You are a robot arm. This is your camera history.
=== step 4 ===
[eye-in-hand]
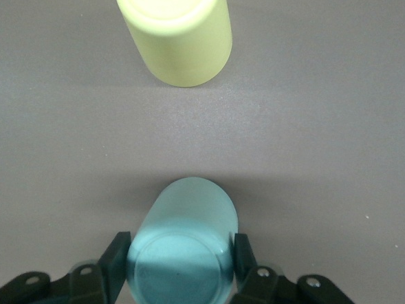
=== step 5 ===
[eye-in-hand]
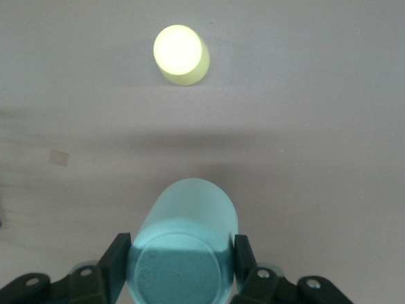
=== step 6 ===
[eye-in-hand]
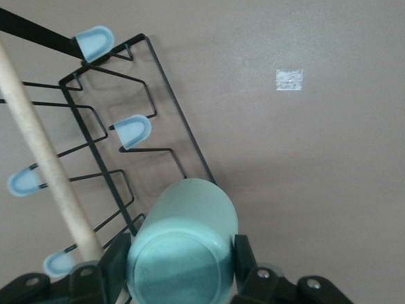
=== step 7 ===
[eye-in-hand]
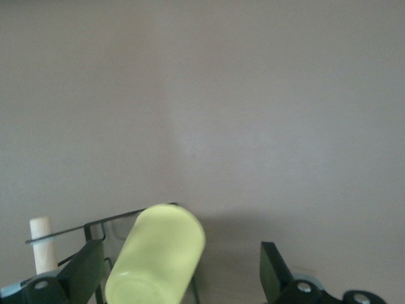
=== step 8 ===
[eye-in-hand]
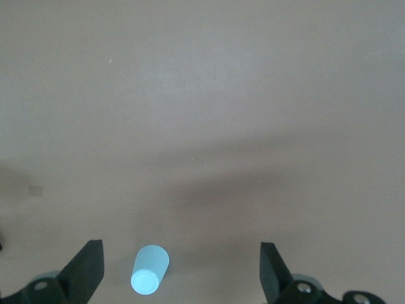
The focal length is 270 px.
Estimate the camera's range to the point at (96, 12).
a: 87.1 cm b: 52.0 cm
b
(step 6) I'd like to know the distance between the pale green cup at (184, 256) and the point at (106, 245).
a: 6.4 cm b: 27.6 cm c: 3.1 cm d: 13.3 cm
b
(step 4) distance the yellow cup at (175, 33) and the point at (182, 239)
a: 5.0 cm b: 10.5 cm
b
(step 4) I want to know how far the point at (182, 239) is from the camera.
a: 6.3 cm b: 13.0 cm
b
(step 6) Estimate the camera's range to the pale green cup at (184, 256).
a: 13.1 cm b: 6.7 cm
a
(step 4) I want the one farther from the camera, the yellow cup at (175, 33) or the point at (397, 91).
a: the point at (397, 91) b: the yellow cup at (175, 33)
a
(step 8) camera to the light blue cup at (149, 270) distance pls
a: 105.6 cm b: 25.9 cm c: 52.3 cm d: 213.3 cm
c
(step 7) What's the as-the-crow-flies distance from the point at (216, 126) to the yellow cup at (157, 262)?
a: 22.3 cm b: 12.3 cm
a
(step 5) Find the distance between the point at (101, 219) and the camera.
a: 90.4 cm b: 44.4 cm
b
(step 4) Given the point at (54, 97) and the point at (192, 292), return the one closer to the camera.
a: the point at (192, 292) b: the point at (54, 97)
a
